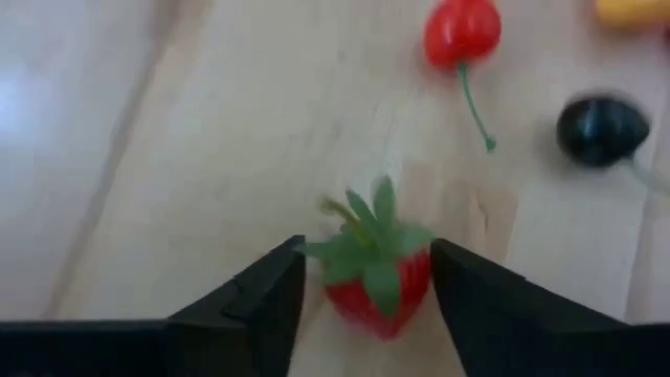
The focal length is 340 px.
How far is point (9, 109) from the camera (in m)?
0.121
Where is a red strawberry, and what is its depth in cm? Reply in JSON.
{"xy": [378, 293], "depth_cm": 8.3}
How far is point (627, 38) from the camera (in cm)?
12.9
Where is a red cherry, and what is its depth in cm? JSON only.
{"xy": [460, 29], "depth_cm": 10.9}
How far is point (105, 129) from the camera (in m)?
0.121
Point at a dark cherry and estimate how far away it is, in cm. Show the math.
Location: (600, 130)
Opposite edges: (603, 95), (603, 167)
Span in the image = 167 − 95 = 72 px
Actual span ≈ 2.3 cm
Distance = focal length × actual span / span in the image = 340 × 2.3 / 72 = 10.9 cm
